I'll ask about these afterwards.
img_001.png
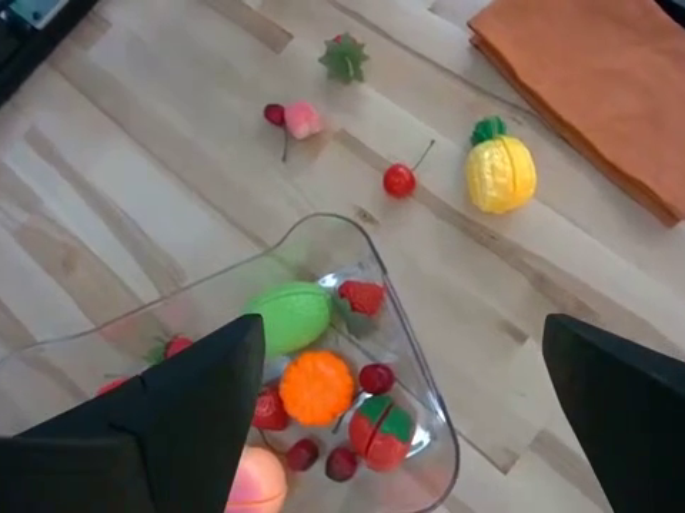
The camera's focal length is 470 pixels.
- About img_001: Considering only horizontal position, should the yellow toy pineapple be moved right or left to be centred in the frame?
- Left.
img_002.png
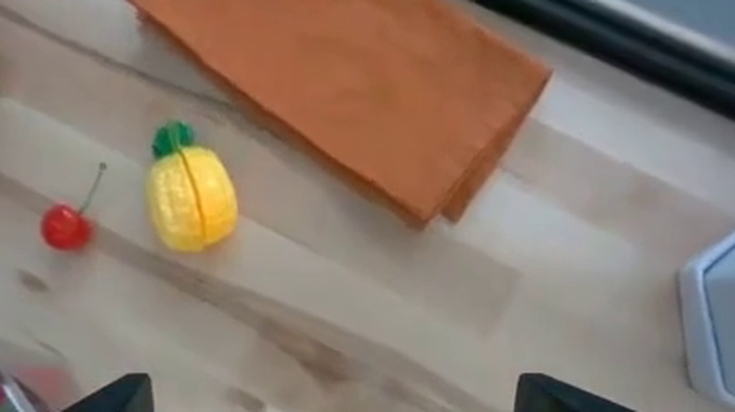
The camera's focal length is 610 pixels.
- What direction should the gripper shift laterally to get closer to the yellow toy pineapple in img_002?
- Left.
